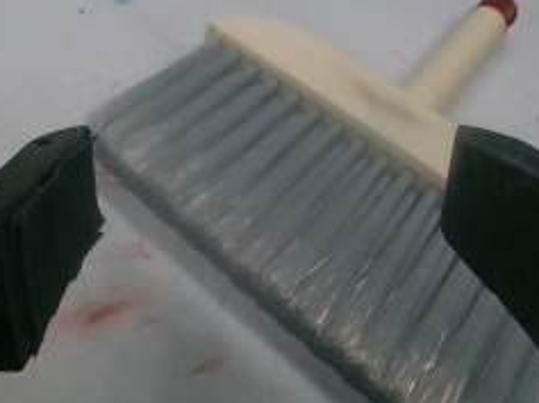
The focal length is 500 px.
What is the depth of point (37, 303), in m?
0.071
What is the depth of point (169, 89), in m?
0.173
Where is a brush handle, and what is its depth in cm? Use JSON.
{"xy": [435, 85], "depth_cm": 20.8}
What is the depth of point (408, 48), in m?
0.258
